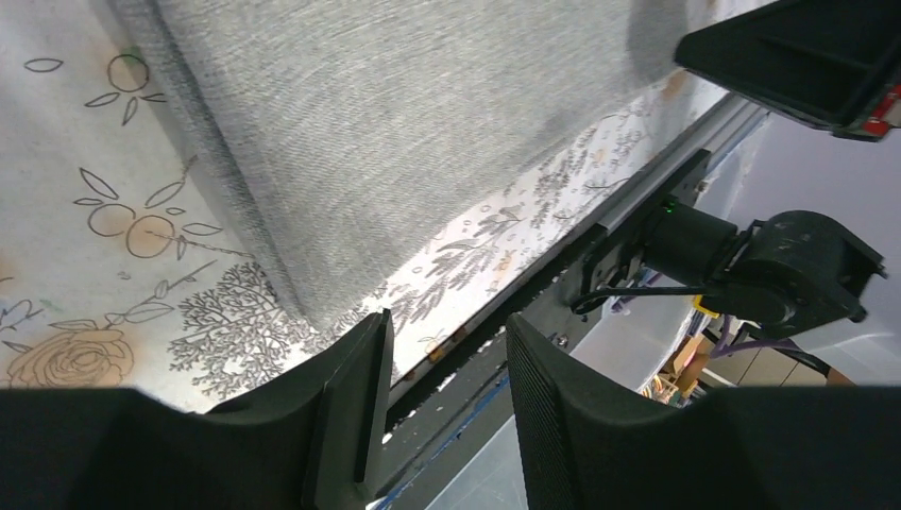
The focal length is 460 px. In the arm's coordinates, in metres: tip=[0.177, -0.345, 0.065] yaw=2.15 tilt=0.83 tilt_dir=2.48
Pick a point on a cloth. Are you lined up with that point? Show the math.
Cloth: at (345, 100)
Where the gripper would land if lowered straight down: (356, 255)
Error right in the image ≈ 0.005 m, ignoring height (the point only appears left of the landing spot because of the viewpoint)
Error up in the image ≈ 0.059 m
Image right, in the arm's axes = (cos(yaw), sin(yaw)) = (cos(2.15), sin(2.15)) = (-0.547, 0.837)
Image up, in the arm's axes = (-sin(yaw), cos(yaw)) = (-0.837, -0.547)
Move = error right * image right + error up * image up = 0.005 * (-0.547, 0.837) + 0.059 * (-0.837, -0.547) = (-0.052, -0.028) m
New position = tip + move = (0.177, -0.345) + (-0.052, -0.028) = (0.125, -0.373) m
Length of the move = sqrt((-0.052)^2 + (-0.028)^2) = 0.059 m
Lined up (within 0.02 m)? 0.059 >= 0.02, so no
